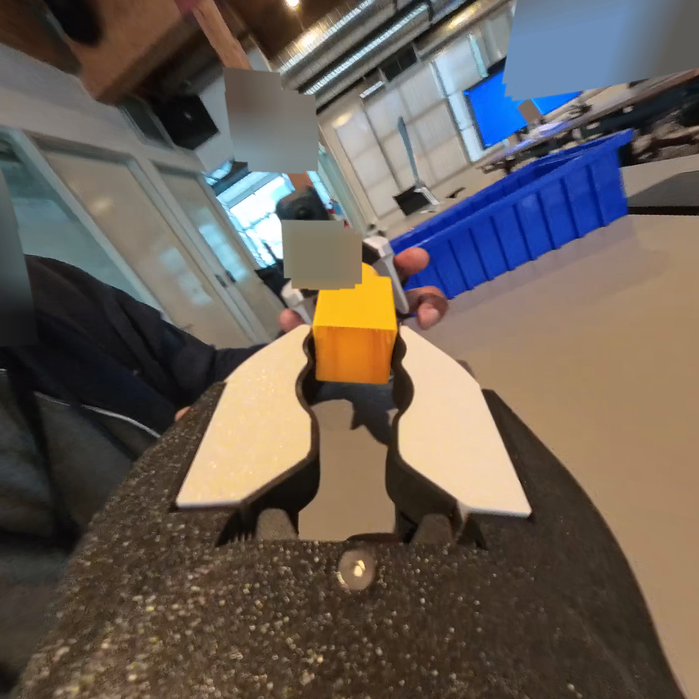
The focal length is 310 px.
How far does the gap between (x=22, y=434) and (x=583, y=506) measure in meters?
0.331

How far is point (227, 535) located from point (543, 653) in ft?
0.173

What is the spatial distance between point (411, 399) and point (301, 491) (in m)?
0.039

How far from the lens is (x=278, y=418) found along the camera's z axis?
0.269 feet

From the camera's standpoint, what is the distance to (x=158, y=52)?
269.6 centimetres

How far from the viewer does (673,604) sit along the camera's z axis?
0.113 metres

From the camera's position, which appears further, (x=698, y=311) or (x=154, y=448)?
(x=698, y=311)

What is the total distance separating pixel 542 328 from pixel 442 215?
0.454m

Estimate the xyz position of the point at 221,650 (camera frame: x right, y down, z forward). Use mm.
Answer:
(-17, 40, 42)

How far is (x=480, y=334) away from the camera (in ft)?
1.160

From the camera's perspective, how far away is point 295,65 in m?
3.890

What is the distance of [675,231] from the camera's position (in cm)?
32.6

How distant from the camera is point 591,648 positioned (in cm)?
4.2

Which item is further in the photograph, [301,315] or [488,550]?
[301,315]

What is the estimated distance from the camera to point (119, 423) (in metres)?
0.298

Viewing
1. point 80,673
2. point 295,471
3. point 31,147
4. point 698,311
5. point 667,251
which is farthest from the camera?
point 31,147

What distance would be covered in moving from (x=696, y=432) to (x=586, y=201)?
39.1cm

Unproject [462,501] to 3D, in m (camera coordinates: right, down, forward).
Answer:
(0.023, 0.031, 0.064)

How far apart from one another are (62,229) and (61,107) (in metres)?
1.099

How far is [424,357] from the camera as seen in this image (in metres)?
0.107

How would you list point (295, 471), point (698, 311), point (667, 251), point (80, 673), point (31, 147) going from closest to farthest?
1. point (80, 673)
2. point (295, 471)
3. point (698, 311)
4. point (667, 251)
5. point (31, 147)

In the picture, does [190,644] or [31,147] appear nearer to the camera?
[190,644]

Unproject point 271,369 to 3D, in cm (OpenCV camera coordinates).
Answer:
(-2.5, 0.6, 10.0)
